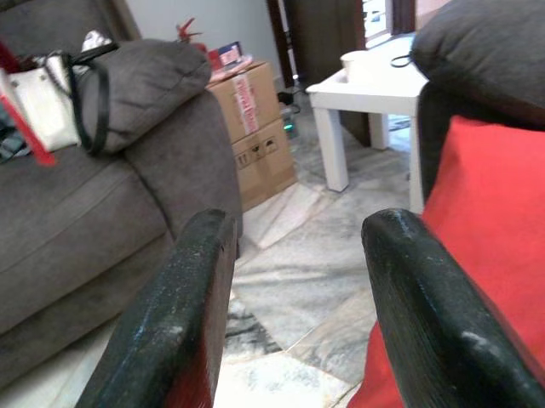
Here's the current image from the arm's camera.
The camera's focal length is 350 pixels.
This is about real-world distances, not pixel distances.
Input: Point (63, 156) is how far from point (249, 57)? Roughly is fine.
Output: Approx. 57 cm.
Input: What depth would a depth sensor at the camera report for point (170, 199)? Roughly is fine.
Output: Approx. 75 cm.
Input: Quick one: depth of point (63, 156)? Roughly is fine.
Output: Approx. 68 cm.
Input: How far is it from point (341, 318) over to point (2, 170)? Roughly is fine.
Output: Approx. 74 cm.
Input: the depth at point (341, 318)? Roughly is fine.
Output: Approx. 74 cm.
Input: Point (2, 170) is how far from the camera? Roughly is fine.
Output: Approx. 67 cm.
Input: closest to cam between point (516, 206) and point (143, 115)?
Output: Point (516, 206).
